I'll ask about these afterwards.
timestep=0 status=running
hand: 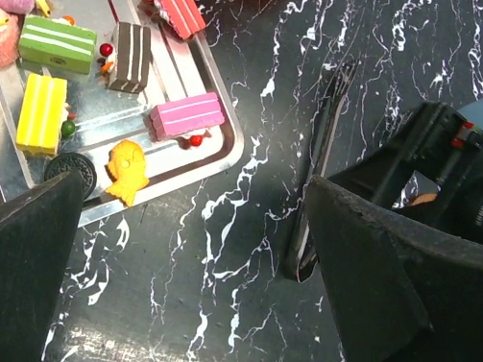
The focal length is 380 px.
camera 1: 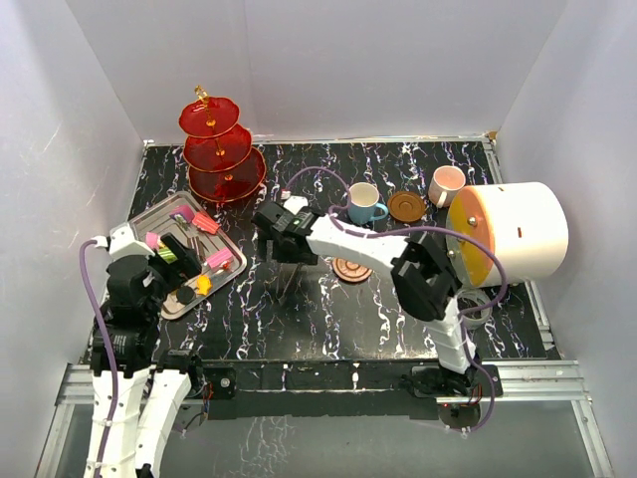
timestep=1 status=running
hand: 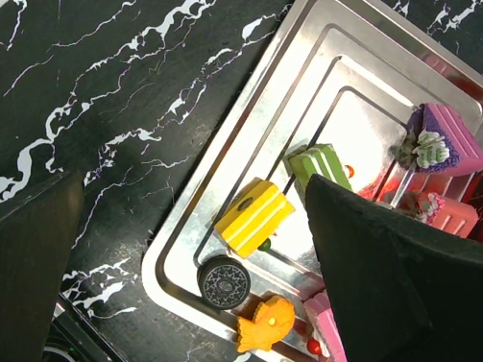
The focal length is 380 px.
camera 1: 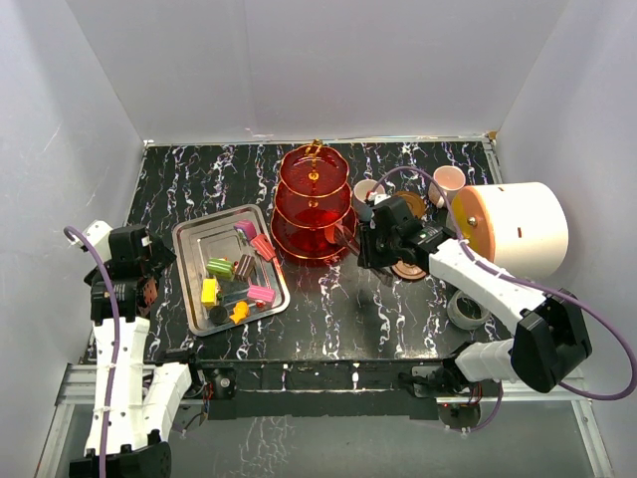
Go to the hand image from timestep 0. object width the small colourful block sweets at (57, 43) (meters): 0.04
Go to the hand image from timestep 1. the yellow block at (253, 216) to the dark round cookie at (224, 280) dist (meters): 0.06
